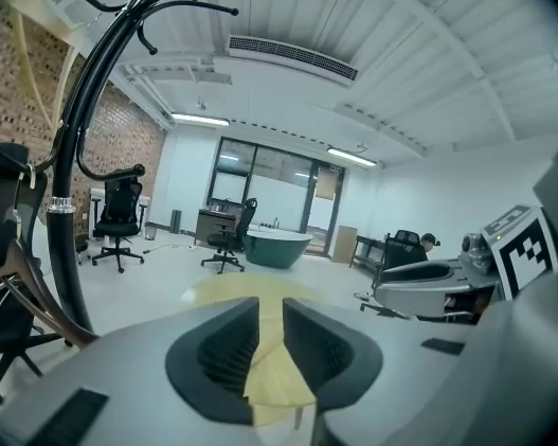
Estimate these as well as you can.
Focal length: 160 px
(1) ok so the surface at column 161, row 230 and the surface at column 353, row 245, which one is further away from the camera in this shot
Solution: The surface at column 353, row 245.
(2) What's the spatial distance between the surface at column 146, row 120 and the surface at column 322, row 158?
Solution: 21.0 feet.
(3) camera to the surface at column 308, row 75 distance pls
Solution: 6.5 feet.
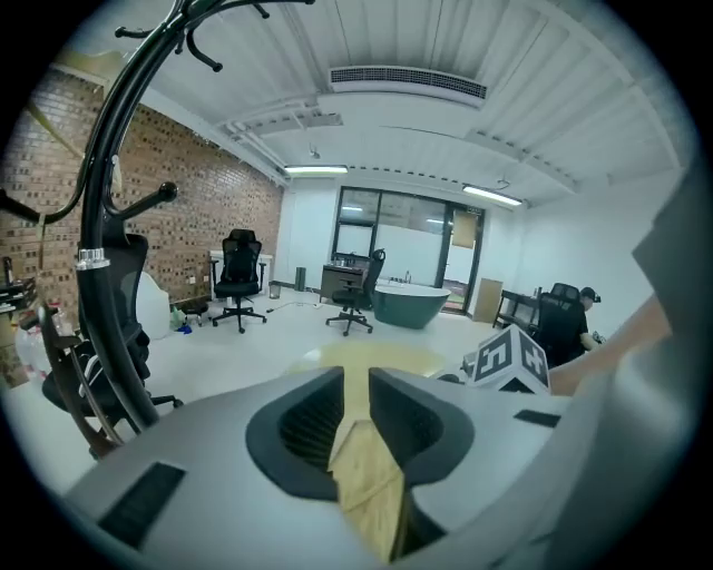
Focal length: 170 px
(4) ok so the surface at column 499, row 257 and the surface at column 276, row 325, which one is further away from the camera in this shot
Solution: The surface at column 499, row 257.
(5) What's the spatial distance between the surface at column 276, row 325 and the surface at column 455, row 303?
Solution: 18.5 feet.
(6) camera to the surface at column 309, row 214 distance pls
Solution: 18.5 feet.
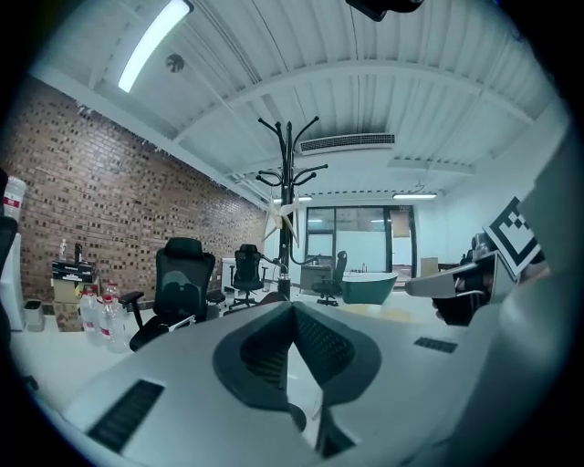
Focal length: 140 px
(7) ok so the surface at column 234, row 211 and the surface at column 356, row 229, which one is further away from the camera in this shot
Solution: The surface at column 356, row 229.
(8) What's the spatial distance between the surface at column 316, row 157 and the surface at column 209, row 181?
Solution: 10.2 feet.
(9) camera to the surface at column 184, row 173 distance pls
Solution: 9.3 feet.
